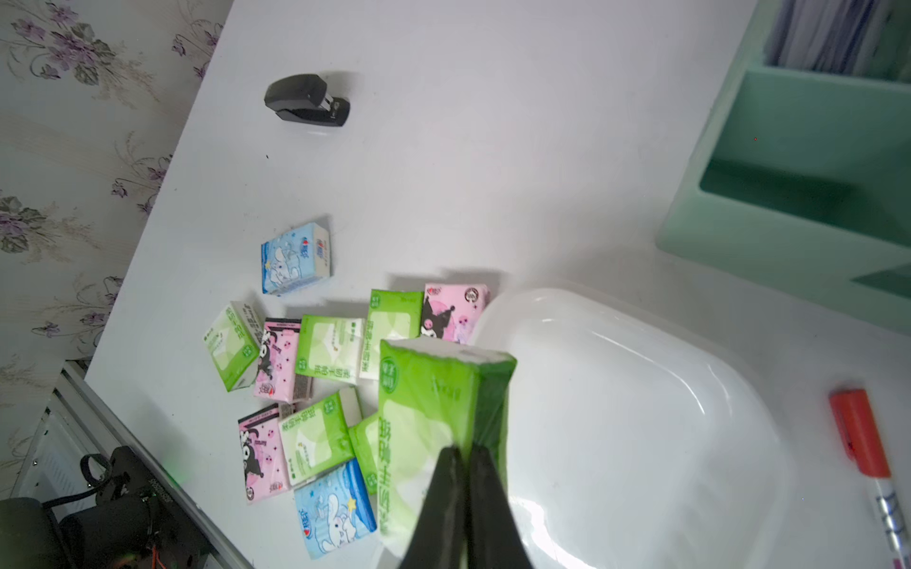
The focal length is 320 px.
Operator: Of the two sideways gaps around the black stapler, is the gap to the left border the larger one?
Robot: no
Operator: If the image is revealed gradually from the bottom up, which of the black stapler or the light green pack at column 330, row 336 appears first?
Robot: the light green pack
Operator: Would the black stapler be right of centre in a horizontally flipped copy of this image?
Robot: yes
